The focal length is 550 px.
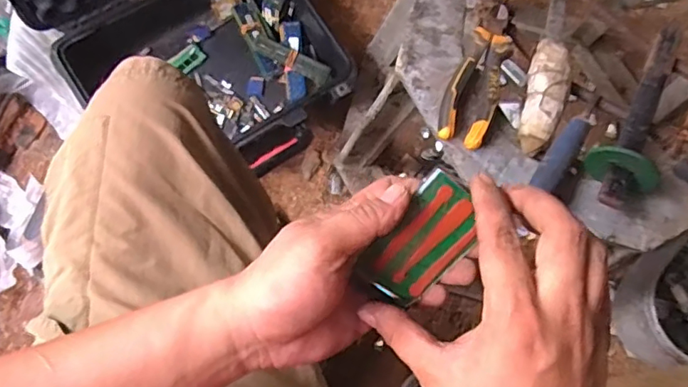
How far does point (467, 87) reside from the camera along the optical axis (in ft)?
1.830

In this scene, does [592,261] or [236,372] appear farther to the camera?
[236,372]

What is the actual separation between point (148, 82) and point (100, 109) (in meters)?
0.044

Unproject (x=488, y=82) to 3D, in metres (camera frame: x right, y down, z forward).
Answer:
(0.141, -0.108, 0.539)

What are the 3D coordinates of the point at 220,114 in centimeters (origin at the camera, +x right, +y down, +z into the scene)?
(-19.9, -12.7, 88.8)

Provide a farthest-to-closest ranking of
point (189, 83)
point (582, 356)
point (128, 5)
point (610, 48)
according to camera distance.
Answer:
point (610, 48)
point (128, 5)
point (189, 83)
point (582, 356)

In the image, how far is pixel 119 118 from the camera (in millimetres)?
438

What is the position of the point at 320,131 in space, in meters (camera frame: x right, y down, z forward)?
(-0.040, -0.104, 0.919)

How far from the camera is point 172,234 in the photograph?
1.398 ft

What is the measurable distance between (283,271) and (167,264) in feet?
0.597

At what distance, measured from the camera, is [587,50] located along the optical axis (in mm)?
914

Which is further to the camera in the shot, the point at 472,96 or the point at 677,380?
the point at 472,96

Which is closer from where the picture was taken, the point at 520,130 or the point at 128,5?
the point at 520,130

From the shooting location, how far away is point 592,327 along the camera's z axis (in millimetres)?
262

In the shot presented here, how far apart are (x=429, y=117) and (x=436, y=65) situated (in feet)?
0.184

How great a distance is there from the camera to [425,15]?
1.880 feet

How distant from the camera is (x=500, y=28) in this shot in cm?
55.6

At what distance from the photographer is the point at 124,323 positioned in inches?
11.52

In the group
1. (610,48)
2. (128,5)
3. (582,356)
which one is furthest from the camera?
(610,48)

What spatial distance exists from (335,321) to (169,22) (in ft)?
2.378

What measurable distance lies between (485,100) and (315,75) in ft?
1.352

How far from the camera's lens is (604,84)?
94.1 cm

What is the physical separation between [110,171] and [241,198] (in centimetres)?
10.4
